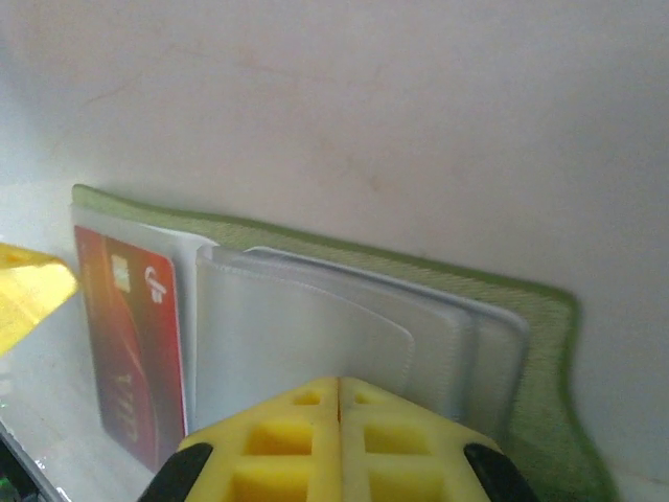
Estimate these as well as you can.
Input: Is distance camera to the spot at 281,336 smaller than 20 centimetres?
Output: Yes
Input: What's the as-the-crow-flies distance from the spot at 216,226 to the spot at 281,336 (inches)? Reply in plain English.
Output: The distance of the spot at 216,226 from the spot at 281,336 is about 1.4 inches.
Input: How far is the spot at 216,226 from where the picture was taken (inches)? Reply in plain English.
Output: From the viewpoint of this photo, the spot at 216,226 is 4.4 inches away.
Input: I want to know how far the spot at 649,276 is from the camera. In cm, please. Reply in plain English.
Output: From where the picture was taken, the spot at 649,276 is about 6.3 centimetres away.
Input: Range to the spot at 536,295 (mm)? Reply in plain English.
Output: The distance from the camera to the spot at 536,295 is 73 millimetres.
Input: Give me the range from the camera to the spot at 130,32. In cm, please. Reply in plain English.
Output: From the lens, the spot at 130,32 is about 12.0 centimetres away.
